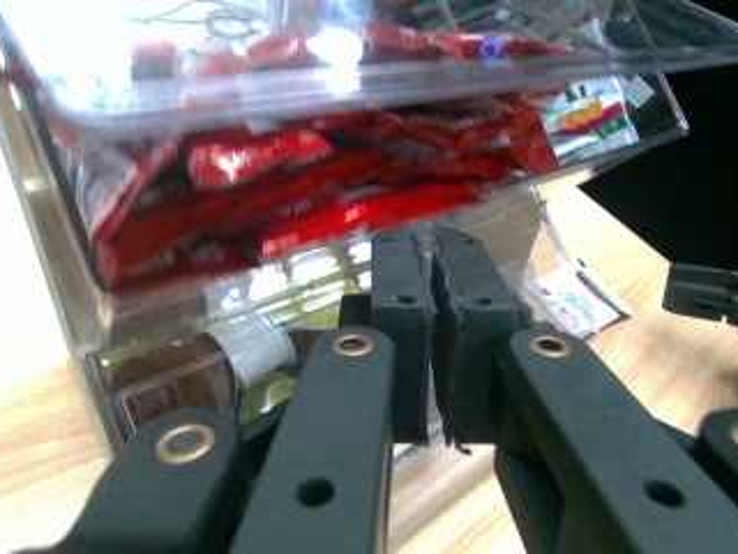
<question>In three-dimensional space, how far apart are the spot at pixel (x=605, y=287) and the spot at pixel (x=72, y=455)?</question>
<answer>0.439 m.</answer>
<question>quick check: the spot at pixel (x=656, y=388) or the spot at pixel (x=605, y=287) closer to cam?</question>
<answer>The spot at pixel (x=656, y=388).</answer>
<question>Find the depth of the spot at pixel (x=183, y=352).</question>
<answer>0.215 m.</answer>
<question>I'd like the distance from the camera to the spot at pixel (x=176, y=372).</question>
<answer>0.212 m.</answer>
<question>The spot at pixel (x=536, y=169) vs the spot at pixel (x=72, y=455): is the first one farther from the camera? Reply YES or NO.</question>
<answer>NO.</answer>
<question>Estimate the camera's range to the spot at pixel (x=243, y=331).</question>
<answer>0.230 m.</answer>
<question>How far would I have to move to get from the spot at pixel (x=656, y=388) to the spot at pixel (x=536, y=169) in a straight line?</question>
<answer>0.309 m.</answer>
